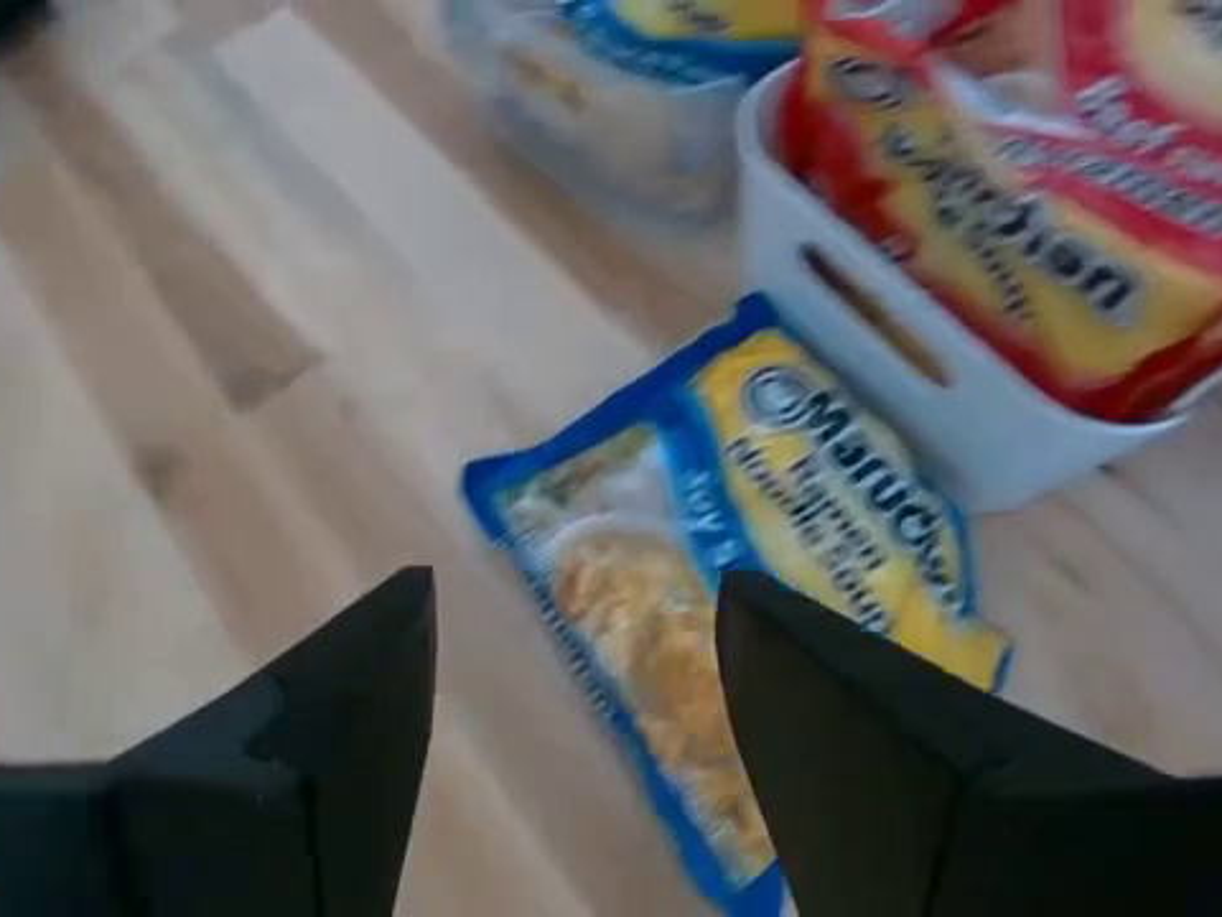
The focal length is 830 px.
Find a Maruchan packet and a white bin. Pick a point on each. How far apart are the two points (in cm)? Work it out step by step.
Maruchan packet: at (1118, 271), depth ≈ 17.5 cm
White bin: at (999, 444), depth ≈ 21.9 cm
Offset across the image ≈ 3.6 cm
Depth offset = 21.9 − 17.5 = 4.4 cm
Straight-line distance = √(offset across the image² + depth offset²) = √(3.6² + 4.4²) = 5.7 cm
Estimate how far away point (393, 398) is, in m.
0.308
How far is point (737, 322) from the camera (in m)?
0.271
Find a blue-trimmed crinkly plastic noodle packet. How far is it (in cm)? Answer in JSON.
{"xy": [729, 469], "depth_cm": 24.7}
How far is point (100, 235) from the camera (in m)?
0.360
